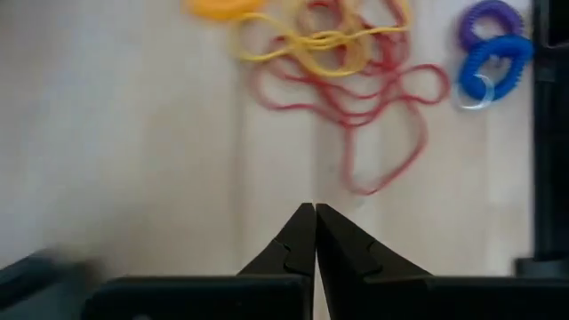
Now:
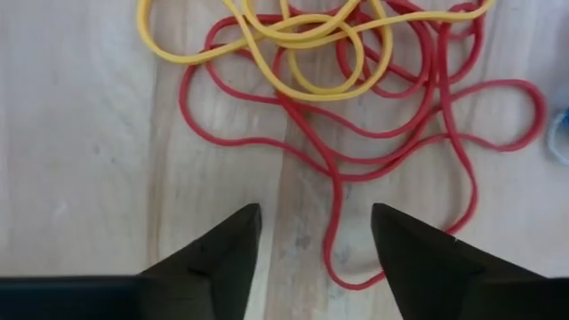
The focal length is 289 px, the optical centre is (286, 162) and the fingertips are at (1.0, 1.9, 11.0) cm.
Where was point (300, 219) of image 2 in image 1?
[329, 154]
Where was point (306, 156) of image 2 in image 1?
[326, 114]
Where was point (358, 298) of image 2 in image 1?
[372, 200]
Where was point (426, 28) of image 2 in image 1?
[380, 37]
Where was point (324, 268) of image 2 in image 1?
[348, 185]
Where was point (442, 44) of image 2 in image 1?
[389, 46]
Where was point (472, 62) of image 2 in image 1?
[406, 55]
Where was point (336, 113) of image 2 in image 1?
[341, 86]
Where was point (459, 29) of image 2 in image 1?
[396, 38]
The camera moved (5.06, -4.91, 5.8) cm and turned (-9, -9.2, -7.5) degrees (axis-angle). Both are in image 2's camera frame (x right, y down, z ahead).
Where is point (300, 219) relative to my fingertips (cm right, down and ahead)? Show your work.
In image 1: (329, 154)
Lens distortion: small
Corrected for the turn = (329, 154) rotated by (9, 9.2, 7.5) degrees = (383, 116)
Disparity in y = 116 - 219 = -103 px
Pixels from centre = 116 - 162 = -46 px
Depth = (focal length * move down - pixels from centre * move ahead) / disparity = (289 * (-4.91) - (-46) * 5.8) / (-103) = (-1418.99 - (-266.8)) / (-103) = -1152.19 / (-103) = 11.2 cm
Right of the camera = (x - centre x) * depth / focal length = (300 - 286) * 11.2 / 289 = 0.5 cm
Down from the camera = (y - centre y) * depth / focal length = (219 - 162) * 11.2 / 289 = 2.2 cm
From the fingertips = (right, down, depth) - fingertips = (0.5, 2.2, 11.2) - (1.0, 1.9, 11.0) = (-0.5, 0.3, 0.2) cm
Between the fingers? yes
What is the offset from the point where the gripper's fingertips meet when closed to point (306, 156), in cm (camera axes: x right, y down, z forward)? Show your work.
In image 1: (326, 114)
Lens distortion: small
Corrected for the turn = (326, 114) rotated by (9, 9.2, 7.5) degrees = (387, 72)
Disparity in y = 72 - 156 = -84 px
Pixels from centre = 72 - 162 = -90 px
Depth = (focal length * move down - pixels from centre * move ahead) / disparity = (289 * (-4.91) - (-90) * 5.8) / (-84) = (-1418.99 - (-522)) / (-84) = -896.99 / (-84) = 10.7 cm
Right of the camera = (x - centre x) * depth / focal length = (306 - 286) * 10.7 / 289 = 0.7 cm
Down from the camera = (y - centre y) * depth / focal length = (156 - 162) * 10.7 / 289 = -0.2 cm
From the fingertips = (right, down, depth) - fingertips = (0.7, -0.2, 10.7) - (1.0, 1.9, 11.0) = (-0.3, -2.1, -0.3) cm
Between the fingers? no
